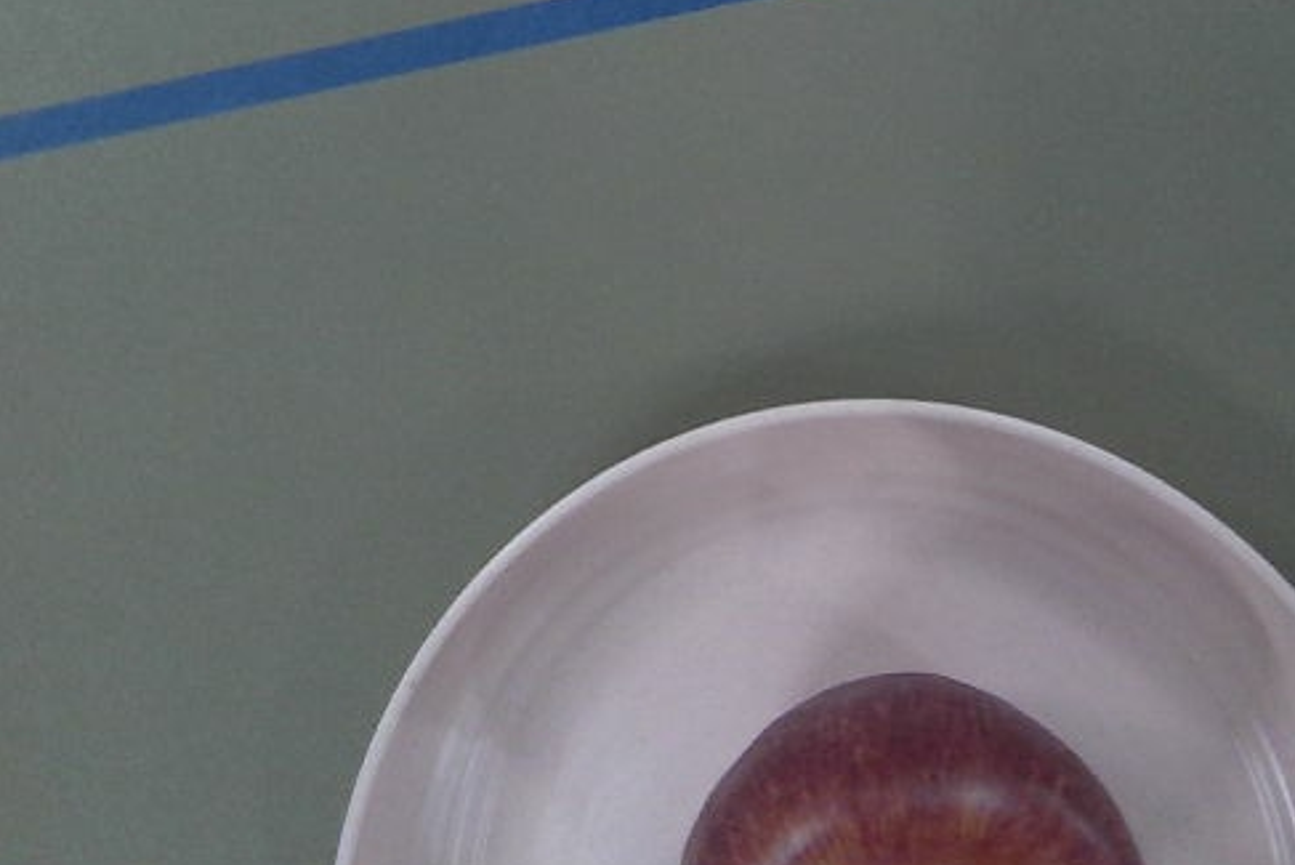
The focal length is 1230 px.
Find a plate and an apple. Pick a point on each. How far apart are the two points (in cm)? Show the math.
Plate: at (772, 557), depth ~ 25.4 cm
Apple: at (902, 789), depth ~ 18.8 cm
Gap across the image ~ 2.8 cm
Depth gap = 25.4 - 18.8 = 6.6 cm
Total distance = sqrt(gap across the image**2 + depth gap**2) = sqrt(2.8**2 + 6.6**2) = 7.2 cm
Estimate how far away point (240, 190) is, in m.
0.28
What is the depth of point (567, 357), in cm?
26.8
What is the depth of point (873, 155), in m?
0.27
